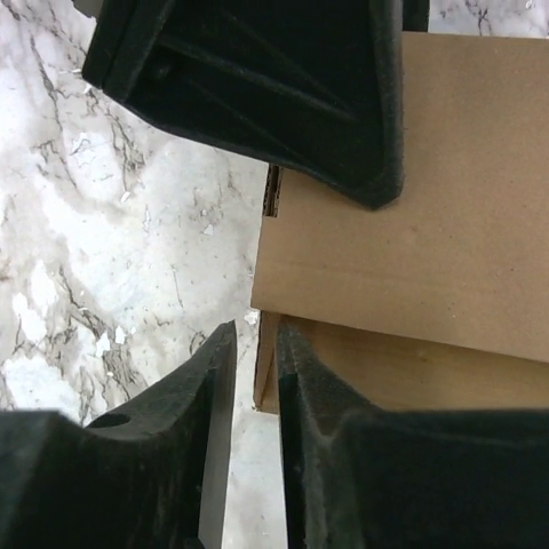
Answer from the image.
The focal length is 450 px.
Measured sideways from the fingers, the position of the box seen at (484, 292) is 2.7 in right.
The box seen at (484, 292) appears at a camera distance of 5.3 in.
